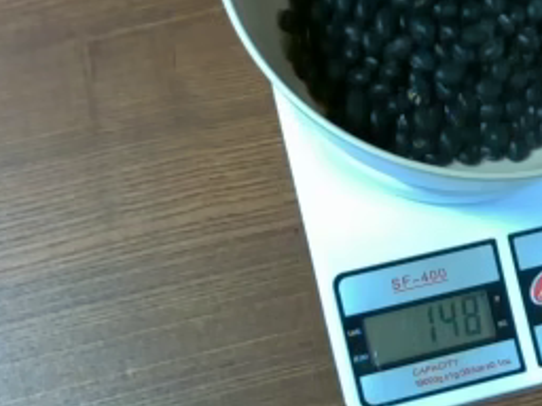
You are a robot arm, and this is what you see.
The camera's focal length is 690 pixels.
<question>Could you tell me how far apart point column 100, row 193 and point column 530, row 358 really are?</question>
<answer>approx. 196 millimeters</answer>
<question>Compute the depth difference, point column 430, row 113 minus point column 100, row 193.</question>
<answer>approx. -64 millimeters</answer>
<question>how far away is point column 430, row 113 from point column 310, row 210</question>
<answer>approx. 63 millimeters</answer>
